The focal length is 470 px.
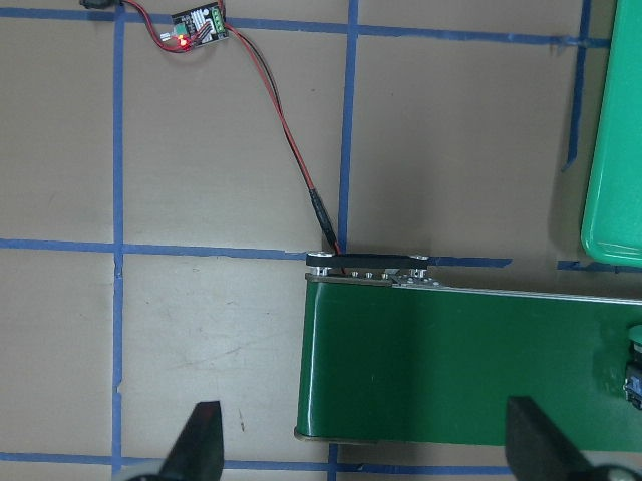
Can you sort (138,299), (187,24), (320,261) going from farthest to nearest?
(138,299), (187,24), (320,261)

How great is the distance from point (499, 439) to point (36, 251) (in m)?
0.510

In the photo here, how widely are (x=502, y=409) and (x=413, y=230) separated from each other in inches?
7.73

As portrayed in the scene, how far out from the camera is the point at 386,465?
1.723 ft

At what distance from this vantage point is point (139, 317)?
1.650ft

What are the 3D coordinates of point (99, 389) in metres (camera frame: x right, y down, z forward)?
(-0.245, 0.161, 0.509)

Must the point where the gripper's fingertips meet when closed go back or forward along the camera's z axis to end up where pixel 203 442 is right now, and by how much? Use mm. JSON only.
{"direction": "back", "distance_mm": 36}

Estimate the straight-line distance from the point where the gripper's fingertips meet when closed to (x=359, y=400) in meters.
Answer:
0.296

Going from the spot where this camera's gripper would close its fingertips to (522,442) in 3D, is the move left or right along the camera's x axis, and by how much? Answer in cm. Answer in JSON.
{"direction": "right", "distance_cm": 4.4}

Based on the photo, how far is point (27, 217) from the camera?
1.610 ft

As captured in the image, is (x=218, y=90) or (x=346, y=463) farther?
(x=346, y=463)

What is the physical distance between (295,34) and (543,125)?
11.01 inches

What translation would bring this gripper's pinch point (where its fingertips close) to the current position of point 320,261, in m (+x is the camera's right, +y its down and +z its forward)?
(-0.015, -0.040, 0.270)

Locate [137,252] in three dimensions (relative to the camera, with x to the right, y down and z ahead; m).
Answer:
(-0.198, 0.010, 0.497)

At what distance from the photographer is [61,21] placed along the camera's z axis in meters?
0.474

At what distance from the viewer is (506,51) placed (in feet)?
1.604

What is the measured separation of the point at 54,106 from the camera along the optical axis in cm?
48.1

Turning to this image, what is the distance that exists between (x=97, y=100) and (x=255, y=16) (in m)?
0.185

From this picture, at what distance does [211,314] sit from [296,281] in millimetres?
99

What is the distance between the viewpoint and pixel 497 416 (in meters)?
0.448

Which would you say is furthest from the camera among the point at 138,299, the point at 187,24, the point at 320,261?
the point at 138,299

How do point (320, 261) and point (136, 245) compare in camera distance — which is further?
point (136, 245)

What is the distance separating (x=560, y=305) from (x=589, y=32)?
291mm

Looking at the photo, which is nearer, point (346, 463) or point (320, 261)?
point (320, 261)

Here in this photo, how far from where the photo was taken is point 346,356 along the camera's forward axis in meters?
0.437

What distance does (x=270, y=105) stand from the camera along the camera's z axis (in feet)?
1.598

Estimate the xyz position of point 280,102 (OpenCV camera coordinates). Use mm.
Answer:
(-45, -146, 486)
